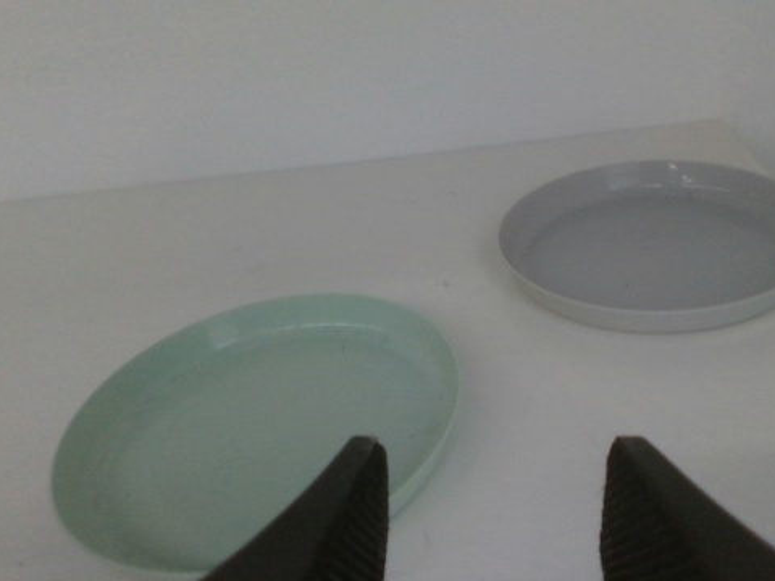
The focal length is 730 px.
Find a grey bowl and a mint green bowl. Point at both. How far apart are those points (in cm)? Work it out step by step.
Grey bowl: pixel (661, 242), depth ≈ 46.0 cm
Mint green bowl: pixel (257, 422), depth ≈ 35.8 cm
Difference across the image ≈ 24.4 cm
Depth difference = 46.0 − 35.8 = 10.2 cm
Distance = √(difference across the image² + depth difference²) = √(24.4² + 10.2²) = 26.4 cm
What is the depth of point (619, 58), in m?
0.589
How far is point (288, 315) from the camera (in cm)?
42.8
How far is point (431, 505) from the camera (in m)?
0.303
